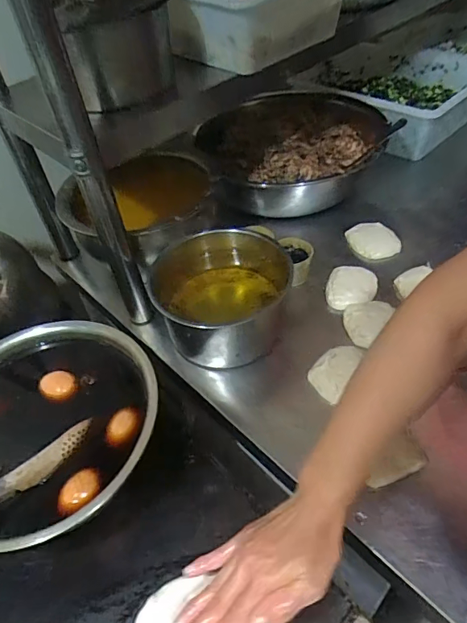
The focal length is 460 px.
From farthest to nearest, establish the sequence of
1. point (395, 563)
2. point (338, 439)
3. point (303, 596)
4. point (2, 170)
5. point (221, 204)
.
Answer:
point (2, 170)
point (221, 204)
point (395, 563)
point (338, 439)
point (303, 596)

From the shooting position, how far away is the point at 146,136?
23.48 inches

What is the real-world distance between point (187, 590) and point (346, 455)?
199 mm

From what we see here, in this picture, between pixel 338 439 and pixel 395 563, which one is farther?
pixel 395 563

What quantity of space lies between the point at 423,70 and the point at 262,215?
0.607 metres

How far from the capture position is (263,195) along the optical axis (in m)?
0.821

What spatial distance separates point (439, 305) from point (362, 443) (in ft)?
0.448

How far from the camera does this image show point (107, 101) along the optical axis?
57.7cm

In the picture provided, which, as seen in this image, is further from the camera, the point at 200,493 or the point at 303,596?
the point at 200,493

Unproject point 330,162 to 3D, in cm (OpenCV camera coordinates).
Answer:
(18.4, -28.2, 86.1)

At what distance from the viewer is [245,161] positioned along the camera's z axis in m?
0.837

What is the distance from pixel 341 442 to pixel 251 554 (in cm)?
12.5

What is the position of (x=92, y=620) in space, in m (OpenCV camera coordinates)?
(-0.137, 0.300, 0.450)

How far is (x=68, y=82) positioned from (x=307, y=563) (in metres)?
0.529

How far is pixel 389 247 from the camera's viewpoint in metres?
0.768

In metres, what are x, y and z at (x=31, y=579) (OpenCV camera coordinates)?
(-0.208, 0.276, 0.474)

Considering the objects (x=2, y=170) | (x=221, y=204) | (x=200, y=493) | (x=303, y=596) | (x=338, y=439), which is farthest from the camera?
(x=2, y=170)

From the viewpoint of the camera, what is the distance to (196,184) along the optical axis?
0.856 metres

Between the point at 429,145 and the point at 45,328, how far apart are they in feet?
2.782

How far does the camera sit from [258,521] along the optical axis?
0.435m

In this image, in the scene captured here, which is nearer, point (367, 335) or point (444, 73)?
point (367, 335)

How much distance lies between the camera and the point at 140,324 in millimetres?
716

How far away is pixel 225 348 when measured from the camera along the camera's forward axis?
1.957 feet
